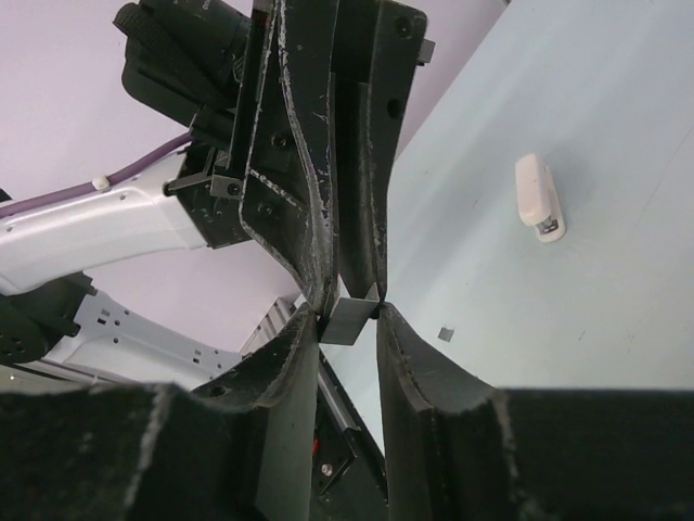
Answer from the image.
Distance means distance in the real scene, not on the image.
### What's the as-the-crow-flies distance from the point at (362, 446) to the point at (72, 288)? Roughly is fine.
Roughly 36 centimetres.

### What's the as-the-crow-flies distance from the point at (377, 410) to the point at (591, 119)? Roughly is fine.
Roughly 43 centimetres.

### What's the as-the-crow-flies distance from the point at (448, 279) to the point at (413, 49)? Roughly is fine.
Roughly 43 centimetres.

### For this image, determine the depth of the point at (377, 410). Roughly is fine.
Roughly 53 centimetres.

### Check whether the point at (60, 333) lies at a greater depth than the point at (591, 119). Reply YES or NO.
NO.

